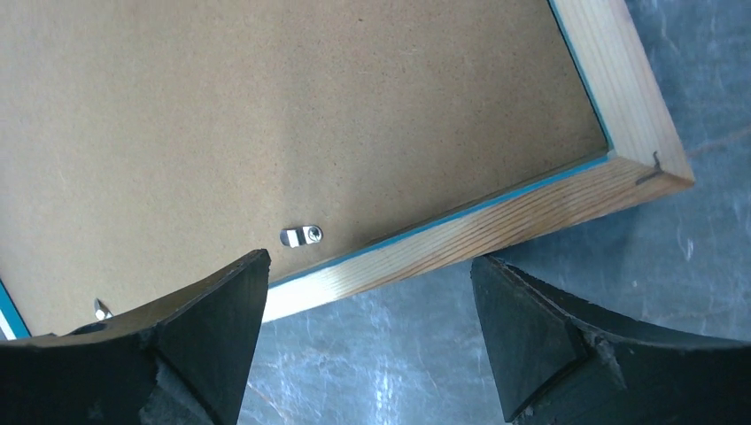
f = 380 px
1. Where does the small metal clip @ (305,235) sit, left or right, with respect to the gripper?
left
2. how far to the brown backing board @ (220,123) from the fingertips
about 94 millimetres
3. Would the small metal clip @ (305,235) remain out ahead of the end effector after it moves 31 millimetres forward?
no
